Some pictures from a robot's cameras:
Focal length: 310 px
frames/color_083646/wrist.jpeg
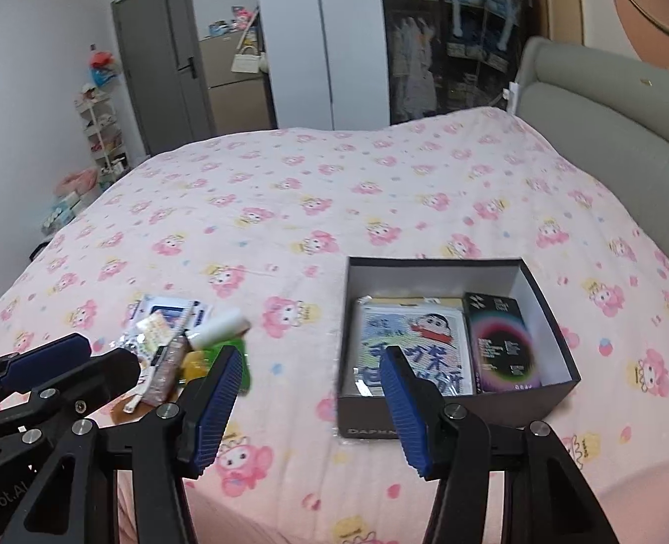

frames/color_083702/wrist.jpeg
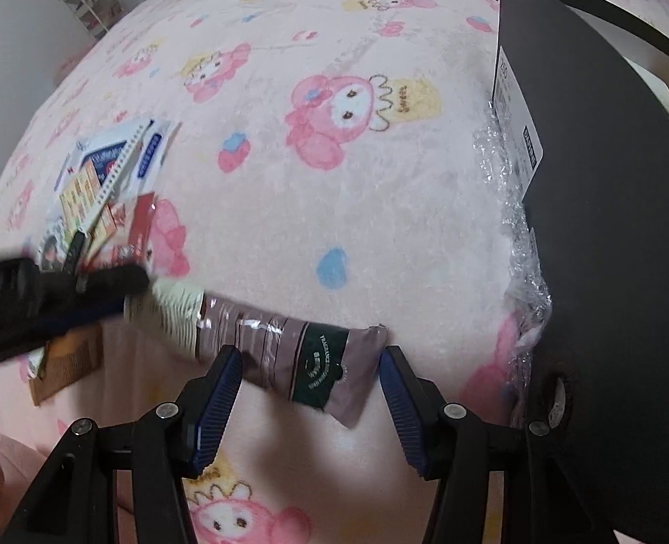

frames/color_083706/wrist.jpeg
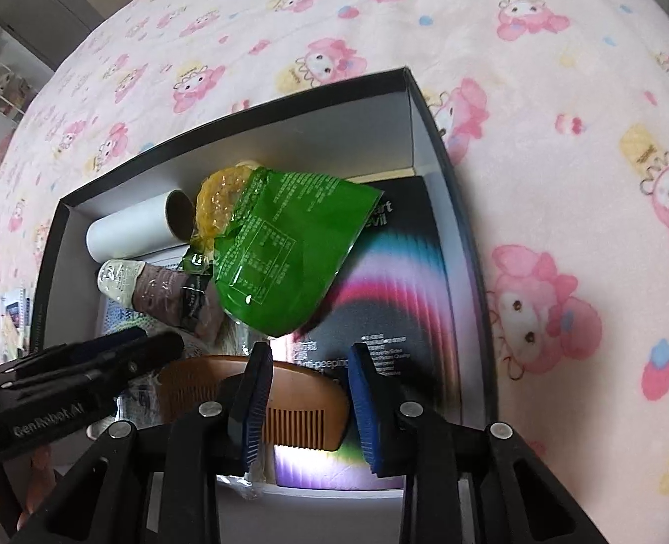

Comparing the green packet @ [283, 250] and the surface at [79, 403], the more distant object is the green packet @ [283, 250].
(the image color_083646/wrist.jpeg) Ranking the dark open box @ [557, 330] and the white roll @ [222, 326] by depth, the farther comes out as the white roll.
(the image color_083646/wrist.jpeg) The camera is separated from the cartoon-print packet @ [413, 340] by forty-one centimetres.
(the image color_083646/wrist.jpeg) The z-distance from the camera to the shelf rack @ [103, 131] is one hundred seventy-five centimetres.
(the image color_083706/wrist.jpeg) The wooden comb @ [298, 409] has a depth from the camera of fifteen centimetres.
